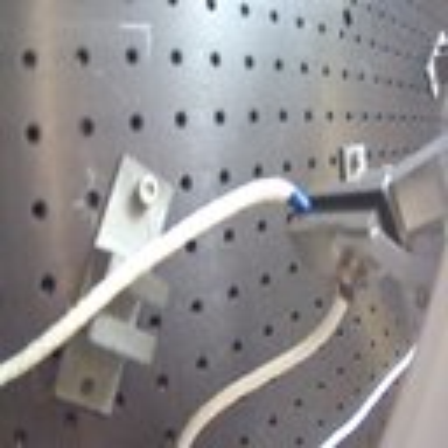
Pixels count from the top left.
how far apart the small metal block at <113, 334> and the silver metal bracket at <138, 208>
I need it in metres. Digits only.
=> 0.049
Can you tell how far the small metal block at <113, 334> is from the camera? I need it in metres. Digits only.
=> 0.138
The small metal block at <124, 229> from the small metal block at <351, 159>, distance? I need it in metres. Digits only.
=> 0.186
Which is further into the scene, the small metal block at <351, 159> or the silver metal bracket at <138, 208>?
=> small metal block
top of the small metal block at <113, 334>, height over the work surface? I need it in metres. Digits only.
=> 0.028
